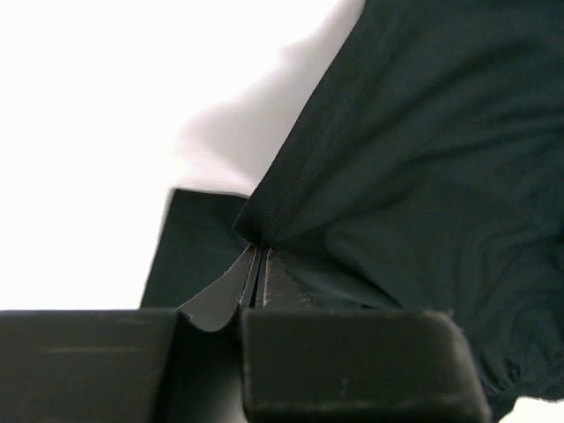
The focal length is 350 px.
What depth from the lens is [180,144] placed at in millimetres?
218

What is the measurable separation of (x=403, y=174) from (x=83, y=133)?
0.693ft

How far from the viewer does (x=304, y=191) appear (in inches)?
9.04

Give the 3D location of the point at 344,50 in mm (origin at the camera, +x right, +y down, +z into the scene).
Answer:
(38, -90, 188)

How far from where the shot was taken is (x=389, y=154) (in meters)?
0.23

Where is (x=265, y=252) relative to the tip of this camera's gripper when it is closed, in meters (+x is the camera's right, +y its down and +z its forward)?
(0.002, -0.002, -0.018)

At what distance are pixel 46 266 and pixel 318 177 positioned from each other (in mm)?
220

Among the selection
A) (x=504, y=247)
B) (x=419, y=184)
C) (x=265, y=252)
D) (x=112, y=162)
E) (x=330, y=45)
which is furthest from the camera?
(x=504, y=247)

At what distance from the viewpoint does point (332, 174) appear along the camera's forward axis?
22.8cm

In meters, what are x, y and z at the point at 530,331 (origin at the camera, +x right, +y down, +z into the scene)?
(0.275, 0.126, 0.367)

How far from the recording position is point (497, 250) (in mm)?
302

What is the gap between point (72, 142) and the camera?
0.21m

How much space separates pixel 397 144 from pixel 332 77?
0.07 meters

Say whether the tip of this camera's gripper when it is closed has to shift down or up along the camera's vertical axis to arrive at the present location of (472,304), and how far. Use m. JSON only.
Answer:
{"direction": "down", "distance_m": 0.071}

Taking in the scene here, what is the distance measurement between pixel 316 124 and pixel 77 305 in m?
0.25

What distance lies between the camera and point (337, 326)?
0.108 ft

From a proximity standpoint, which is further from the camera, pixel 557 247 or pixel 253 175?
pixel 557 247

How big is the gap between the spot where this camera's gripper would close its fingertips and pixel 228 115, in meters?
0.10

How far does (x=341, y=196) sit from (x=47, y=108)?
0.19 m

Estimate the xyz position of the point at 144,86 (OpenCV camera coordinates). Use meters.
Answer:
(-0.074, -0.073, 0.195)

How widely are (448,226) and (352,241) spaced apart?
84mm

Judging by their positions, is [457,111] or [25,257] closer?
[457,111]

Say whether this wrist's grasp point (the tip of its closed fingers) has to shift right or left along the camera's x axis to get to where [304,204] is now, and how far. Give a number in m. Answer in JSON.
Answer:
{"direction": "right", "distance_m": 0.025}

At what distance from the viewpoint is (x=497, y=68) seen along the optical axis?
0.694 ft

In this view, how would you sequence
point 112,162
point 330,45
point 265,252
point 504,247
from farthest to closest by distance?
point 504,247
point 112,162
point 330,45
point 265,252

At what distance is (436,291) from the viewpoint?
0.31m
